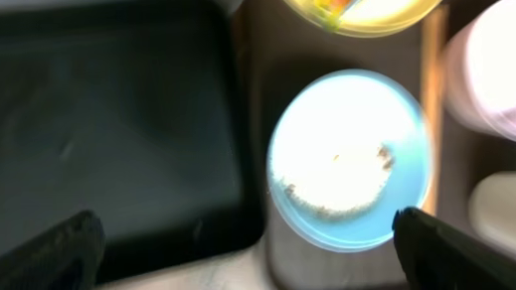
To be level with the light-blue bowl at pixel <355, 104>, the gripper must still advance 17.8 cm.
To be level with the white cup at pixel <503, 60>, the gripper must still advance 22.5 cm.
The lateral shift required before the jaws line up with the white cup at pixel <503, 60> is 24.6 cm right.
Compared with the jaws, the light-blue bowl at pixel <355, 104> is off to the right.
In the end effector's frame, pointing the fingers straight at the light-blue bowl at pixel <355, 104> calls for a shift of 9.3 cm right and 4.3 cm down.
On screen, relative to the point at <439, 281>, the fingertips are higher.
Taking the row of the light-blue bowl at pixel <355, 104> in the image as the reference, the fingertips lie below it.
